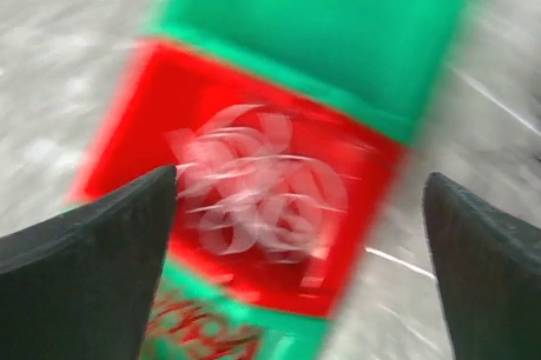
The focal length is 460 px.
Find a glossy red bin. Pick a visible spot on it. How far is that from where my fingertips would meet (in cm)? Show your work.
Where the fingertips would meet: pixel (299, 181), depth ≈ 14.9 cm
Glossy red bin: pixel (287, 158), depth ≈ 34.6 cm
Forward = object depth - fingertip depth = 34.6 - 14.9 = 19.7 cm
Right of the fingertips ≈ -1.7 cm
Down from the fingertips ≈ 0.6 cm
Straight-line distance = √(forward² + right² + down²) = √(19.7² + (-1.7)² + 0.6²) = 19.8 cm
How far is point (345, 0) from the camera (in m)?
0.356
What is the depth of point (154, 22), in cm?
30.4
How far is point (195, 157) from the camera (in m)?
0.348
